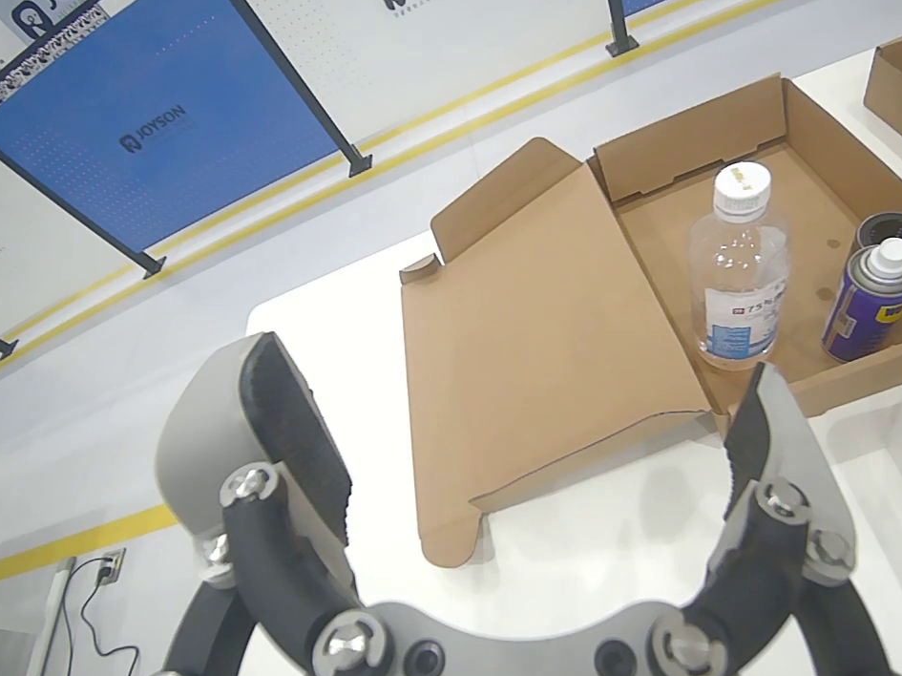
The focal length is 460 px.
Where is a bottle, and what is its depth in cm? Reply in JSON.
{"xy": [739, 244], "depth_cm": 27.8}
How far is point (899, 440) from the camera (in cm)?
29.5
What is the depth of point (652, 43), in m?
2.102
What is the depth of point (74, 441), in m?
2.003
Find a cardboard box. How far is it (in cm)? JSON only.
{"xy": [552, 349], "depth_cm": 41.0}
